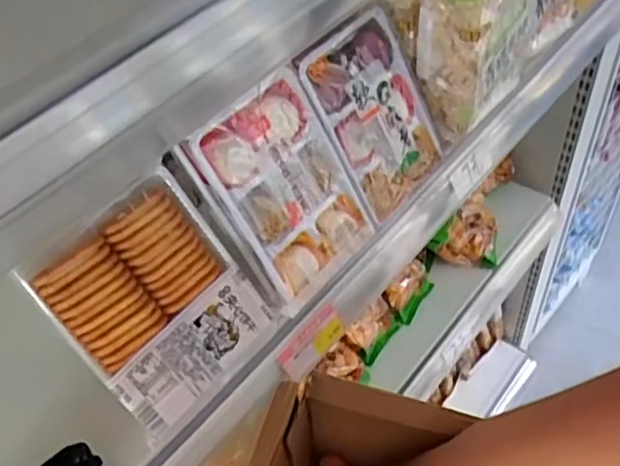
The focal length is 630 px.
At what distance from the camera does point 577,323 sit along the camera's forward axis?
167.5 cm

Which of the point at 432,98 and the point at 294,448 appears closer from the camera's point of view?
the point at 294,448

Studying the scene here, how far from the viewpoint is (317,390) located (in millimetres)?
443

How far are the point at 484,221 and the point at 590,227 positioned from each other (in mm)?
580

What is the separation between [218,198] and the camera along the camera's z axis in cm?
48.2

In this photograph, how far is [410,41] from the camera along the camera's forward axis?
582 millimetres

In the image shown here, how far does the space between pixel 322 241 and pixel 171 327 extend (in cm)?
14.8

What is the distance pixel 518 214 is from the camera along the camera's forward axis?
1.136 metres

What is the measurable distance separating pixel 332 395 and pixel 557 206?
0.842 m

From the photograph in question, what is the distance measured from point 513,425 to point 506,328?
1.166m

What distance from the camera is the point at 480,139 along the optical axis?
656 mm

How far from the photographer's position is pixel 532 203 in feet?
3.711

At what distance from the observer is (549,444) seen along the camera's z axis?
352 millimetres

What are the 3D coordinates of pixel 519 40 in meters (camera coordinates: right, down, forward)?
(0.205, -0.189, 0.623)

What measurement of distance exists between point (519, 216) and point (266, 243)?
0.757m

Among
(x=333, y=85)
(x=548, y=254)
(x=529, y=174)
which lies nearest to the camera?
(x=333, y=85)

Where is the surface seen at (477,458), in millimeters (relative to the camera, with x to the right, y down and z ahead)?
(96, 129, 363)

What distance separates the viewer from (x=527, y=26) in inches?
24.45

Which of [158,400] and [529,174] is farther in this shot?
[529,174]

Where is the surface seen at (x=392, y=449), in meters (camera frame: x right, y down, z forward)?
(0.059, 0.154, 0.450)

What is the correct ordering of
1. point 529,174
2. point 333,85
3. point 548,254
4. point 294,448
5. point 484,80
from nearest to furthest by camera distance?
point 294,448
point 333,85
point 484,80
point 529,174
point 548,254

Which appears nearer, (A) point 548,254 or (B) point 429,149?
(B) point 429,149

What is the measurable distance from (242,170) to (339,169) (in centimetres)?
10.0
